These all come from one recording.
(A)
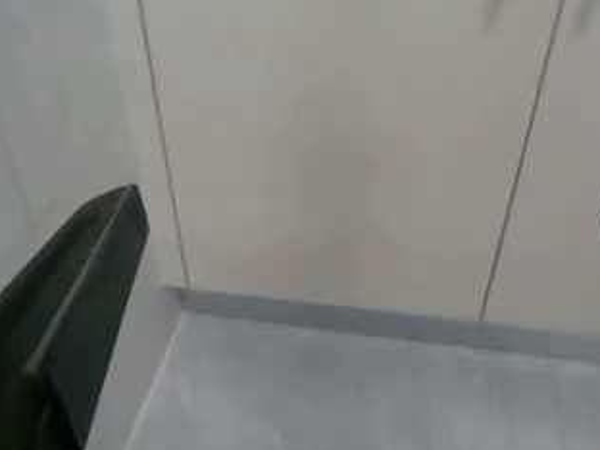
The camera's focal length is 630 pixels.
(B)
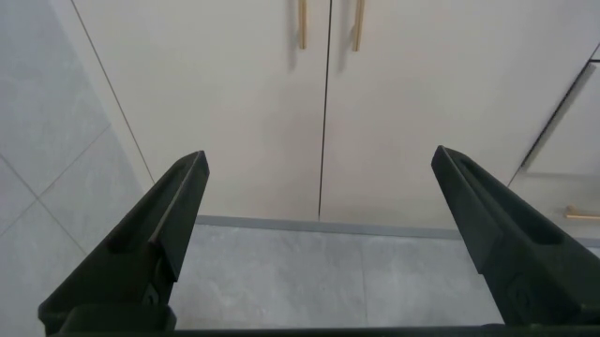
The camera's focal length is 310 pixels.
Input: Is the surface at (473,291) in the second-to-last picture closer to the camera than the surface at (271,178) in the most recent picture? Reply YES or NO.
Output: NO
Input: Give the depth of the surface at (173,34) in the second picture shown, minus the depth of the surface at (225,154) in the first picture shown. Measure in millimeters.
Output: -231 millimetres
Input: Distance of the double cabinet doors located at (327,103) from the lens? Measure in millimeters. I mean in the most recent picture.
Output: around 536 millimetres
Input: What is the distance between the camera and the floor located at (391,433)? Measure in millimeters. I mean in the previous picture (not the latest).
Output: around 796 millimetres
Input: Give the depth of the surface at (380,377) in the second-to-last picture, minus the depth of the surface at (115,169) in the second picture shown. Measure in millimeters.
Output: 242 millimetres
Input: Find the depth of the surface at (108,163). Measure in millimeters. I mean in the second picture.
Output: around 604 millimetres
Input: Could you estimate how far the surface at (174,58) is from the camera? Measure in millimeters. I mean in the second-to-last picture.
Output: around 643 millimetres
